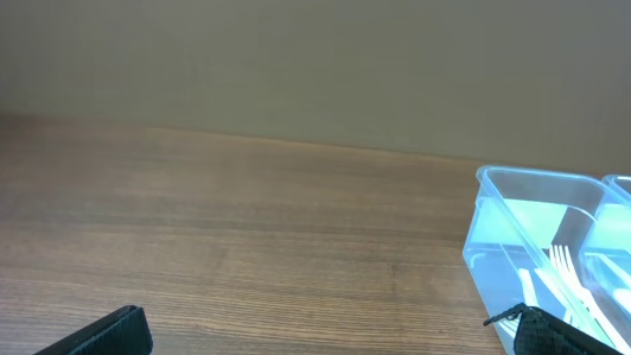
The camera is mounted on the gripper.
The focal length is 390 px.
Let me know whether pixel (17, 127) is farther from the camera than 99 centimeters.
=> No.
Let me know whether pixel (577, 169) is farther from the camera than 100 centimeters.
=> No.
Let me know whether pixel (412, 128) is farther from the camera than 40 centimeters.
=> Yes.
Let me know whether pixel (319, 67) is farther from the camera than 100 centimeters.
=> No.
